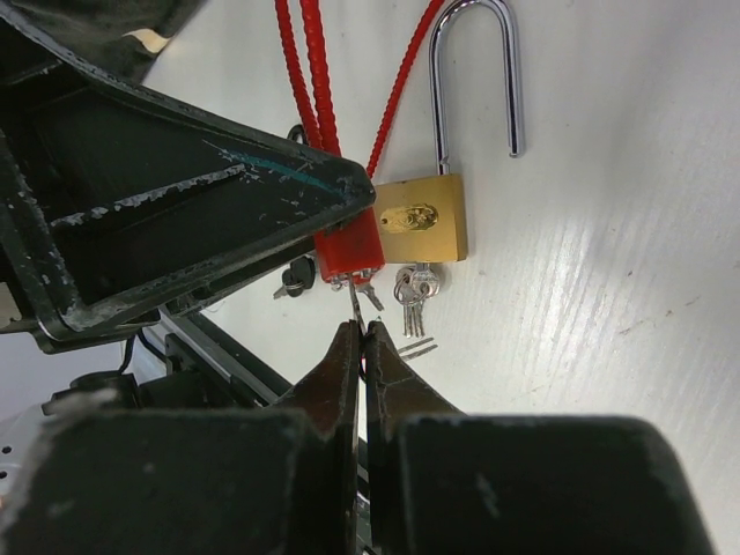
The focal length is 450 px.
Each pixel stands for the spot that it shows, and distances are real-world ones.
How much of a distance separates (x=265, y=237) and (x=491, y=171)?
142mm

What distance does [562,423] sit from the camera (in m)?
0.03

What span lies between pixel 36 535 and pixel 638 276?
20.3cm

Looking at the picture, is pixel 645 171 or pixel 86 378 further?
pixel 86 378

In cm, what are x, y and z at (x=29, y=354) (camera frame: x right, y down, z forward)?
(-49.9, 11.1, 65.4)

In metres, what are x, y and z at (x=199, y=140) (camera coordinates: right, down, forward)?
(-0.045, -0.037, 0.119)

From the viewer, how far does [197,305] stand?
16.2 centimetres

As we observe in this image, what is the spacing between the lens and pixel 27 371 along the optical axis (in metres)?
0.66

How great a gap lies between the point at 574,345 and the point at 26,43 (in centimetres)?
22.0

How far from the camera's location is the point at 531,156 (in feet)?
0.68

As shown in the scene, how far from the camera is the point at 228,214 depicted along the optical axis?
119 mm

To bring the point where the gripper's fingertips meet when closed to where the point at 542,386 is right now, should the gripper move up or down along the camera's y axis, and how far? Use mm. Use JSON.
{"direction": "down", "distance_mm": 36}

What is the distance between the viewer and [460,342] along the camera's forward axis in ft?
0.83

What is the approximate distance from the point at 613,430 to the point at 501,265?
20.0cm

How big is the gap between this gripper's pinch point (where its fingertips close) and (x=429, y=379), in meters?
0.14

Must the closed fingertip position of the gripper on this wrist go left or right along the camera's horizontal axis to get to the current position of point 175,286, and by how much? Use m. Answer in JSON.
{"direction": "left", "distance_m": 0.045}

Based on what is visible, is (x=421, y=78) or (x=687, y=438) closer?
(x=687, y=438)

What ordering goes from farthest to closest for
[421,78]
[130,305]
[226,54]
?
[226,54], [421,78], [130,305]

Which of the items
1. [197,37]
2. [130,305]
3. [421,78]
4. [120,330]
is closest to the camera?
[130,305]

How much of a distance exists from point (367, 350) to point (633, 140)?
0.14 metres

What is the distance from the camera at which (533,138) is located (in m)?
0.20

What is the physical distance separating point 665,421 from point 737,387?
0.03m

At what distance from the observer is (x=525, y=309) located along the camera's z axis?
0.727 ft

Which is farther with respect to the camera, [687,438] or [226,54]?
[226,54]

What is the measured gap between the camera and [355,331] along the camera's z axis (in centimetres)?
13.1

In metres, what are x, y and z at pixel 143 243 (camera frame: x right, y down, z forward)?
(-0.057, -0.009, 0.114)

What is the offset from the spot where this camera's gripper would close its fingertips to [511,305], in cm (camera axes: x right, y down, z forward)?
(7.3, -0.3, 7.7)
